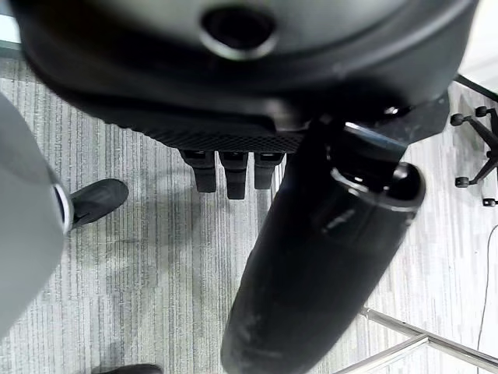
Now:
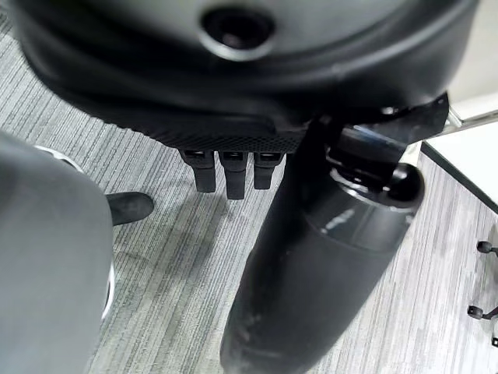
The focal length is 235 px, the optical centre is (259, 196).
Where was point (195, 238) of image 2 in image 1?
[183, 205]
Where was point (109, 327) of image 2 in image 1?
[139, 310]
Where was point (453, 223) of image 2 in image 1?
hidden
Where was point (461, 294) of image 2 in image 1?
[445, 170]
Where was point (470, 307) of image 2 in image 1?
[456, 179]
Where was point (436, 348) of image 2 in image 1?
[435, 225]
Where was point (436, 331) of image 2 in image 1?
[431, 210]
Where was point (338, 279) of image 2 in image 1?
on the gripper
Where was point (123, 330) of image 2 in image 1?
[153, 307]
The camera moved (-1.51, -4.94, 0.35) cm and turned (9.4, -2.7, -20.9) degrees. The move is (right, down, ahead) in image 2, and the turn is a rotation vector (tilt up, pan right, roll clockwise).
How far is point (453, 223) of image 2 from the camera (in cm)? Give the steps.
Same point in image 1: hidden, so can't triangulate
Depth by eye ≈ 100.4 cm
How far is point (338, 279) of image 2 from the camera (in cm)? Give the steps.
Same point in image 1: it moves with the camera, so can't triangulate
Depth by eye ≈ 6.0 cm
